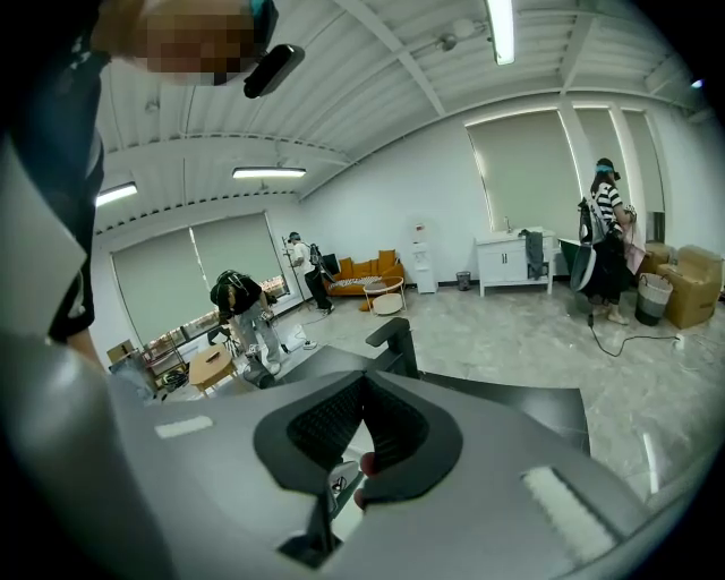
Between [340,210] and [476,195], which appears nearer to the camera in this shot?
[476,195]

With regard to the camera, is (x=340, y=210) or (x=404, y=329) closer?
(x=404, y=329)

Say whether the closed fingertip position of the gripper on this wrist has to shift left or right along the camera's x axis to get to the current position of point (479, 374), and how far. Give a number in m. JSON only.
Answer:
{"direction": "right", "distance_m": 0.830}

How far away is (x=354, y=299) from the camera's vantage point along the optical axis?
343.3 centimetres

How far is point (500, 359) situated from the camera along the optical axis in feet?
3.529

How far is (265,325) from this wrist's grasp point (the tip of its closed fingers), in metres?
2.019

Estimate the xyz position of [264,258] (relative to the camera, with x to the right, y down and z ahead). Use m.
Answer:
(-2.320, -0.651, 3.527)

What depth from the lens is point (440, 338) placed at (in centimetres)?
158.9

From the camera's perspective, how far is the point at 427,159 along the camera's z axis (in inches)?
86.12

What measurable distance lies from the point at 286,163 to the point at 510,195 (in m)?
3.502

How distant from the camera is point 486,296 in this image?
2033 millimetres

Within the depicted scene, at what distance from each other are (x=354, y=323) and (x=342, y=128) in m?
2.822

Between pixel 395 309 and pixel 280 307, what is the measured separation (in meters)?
2.703

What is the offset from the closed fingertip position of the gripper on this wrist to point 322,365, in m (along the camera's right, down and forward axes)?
(-0.145, 0.213, 0.439)

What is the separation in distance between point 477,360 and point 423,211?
90.00 inches

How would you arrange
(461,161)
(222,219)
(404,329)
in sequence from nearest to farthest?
1. (404,329)
2. (461,161)
3. (222,219)

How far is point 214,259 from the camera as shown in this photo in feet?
8.935

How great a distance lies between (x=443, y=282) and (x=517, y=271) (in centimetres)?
122.5

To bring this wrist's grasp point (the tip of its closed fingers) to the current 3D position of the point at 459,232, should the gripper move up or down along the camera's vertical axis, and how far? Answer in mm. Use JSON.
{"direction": "up", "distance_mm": 888}

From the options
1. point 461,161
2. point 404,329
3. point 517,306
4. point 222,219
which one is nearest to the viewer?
point 404,329

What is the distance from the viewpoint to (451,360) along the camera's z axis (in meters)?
1.265

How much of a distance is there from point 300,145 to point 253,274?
2.716 meters

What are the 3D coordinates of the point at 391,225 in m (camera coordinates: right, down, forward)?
(0.443, -1.107, 2.961)

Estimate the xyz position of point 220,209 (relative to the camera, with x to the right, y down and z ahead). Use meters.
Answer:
(-2.908, -1.562, 2.613)

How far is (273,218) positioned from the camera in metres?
3.521

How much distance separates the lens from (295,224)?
3.916 metres

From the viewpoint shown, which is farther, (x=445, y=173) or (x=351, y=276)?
(x=351, y=276)
